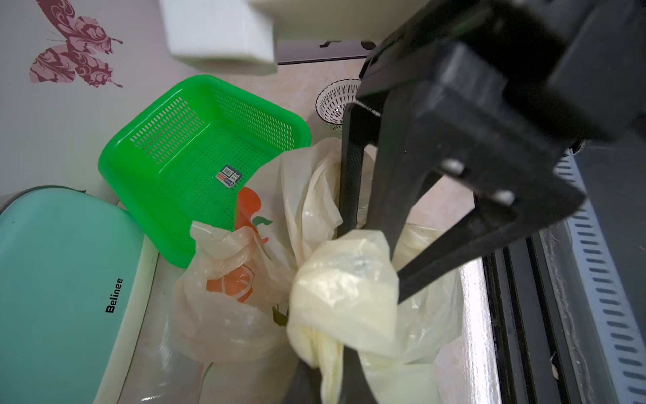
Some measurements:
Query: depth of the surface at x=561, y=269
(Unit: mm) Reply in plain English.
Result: Maybe 285 mm.
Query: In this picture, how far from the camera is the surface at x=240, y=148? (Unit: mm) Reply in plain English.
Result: I'd say 495 mm.
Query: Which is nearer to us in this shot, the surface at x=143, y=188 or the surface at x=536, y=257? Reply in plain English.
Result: The surface at x=536, y=257 is closer.
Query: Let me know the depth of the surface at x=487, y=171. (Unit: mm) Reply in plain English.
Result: It's 65 mm away.
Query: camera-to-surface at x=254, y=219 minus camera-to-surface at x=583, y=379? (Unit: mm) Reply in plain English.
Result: My estimate is -101 mm.
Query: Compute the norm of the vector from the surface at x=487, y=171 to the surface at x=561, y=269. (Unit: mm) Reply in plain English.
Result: ~347 mm
